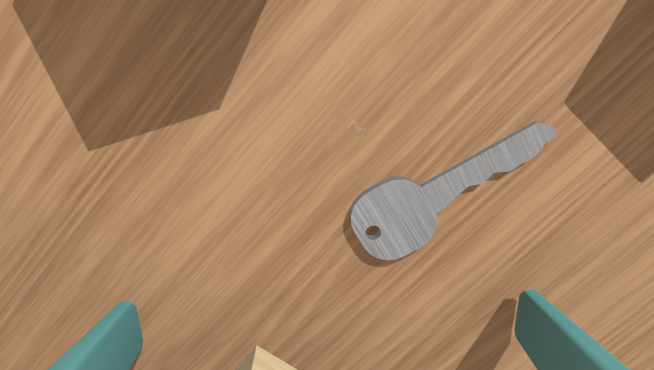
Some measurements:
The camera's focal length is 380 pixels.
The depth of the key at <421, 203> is 4 in.
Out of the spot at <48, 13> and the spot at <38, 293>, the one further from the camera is the spot at <38, 293>.
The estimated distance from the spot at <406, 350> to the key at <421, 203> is 2 in.
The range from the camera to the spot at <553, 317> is 4 in.
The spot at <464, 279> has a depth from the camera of 4 in.
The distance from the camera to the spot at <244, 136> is 4 in.
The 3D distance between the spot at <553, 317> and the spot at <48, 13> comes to 5 in.
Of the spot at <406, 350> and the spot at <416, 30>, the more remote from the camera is the spot at <406, 350>.
